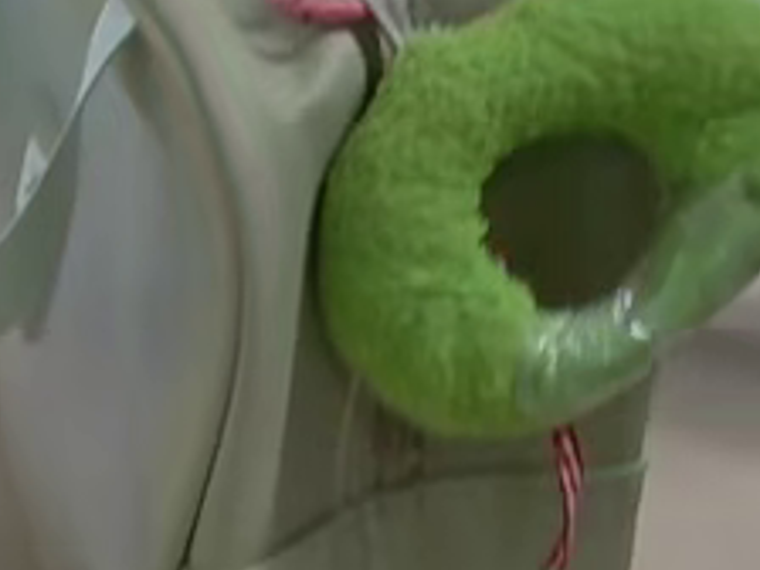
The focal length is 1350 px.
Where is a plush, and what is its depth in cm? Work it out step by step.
Pixel: (666, 62)
Edges: (426, 35), (684, 328)
Size in the image = √((684 - 426)² + (328 - 35)²) = 390 px
Actual size ≈ 5.8 cm
Distance = focal length · actual size / size in the image = 1350 · 5.8 / 390 = 20.1 cm
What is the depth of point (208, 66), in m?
0.198
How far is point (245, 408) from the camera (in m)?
0.204
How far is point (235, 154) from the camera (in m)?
0.194
